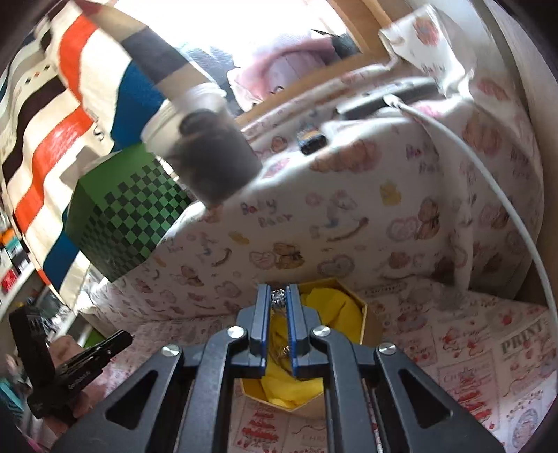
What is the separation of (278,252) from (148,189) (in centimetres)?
19.9

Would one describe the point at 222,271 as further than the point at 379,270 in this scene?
Yes

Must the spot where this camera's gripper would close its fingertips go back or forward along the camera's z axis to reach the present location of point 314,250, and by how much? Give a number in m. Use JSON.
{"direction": "forward", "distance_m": 0.057}

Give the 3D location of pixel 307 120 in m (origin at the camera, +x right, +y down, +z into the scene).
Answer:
(0.033, -0.127, 0.212)

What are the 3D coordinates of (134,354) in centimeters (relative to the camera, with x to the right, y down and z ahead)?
(-30.9, 25.8, 33.0)

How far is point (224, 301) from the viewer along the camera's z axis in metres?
0.27

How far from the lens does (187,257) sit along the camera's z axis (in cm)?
22.8

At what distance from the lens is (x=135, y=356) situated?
1.048 ft

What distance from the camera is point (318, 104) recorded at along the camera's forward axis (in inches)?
8.01

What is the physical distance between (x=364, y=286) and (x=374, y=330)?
0.230ft

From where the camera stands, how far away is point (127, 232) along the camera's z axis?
20.3 cm

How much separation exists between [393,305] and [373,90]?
207 mm

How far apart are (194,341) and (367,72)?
425 mm

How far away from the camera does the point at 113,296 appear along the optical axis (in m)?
0.38

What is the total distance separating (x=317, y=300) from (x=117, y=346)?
230 millimetres

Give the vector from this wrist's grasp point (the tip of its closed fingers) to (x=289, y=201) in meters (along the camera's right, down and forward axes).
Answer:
(0.007, -0.061, 0.025)

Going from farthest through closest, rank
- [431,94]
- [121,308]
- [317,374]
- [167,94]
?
[121,308] → [167,94] → [431,94] → [317,374]

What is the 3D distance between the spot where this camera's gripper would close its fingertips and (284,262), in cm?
7.5

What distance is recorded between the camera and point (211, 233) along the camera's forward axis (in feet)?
0.65

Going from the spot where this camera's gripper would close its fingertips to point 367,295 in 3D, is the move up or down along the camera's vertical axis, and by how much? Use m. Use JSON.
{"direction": "down", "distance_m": 0.025}

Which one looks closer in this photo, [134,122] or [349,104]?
[349,104]

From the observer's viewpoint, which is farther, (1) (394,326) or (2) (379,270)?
(2) (379,270)

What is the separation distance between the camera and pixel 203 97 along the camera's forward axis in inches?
5.81

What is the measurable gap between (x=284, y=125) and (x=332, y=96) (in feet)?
0.22

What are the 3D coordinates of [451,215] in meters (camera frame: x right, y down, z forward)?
(0.133, -0.015, 0.124)

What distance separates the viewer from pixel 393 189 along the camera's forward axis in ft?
0.44

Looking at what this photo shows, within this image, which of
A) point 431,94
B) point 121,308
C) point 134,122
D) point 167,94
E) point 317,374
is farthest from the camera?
point 121,308
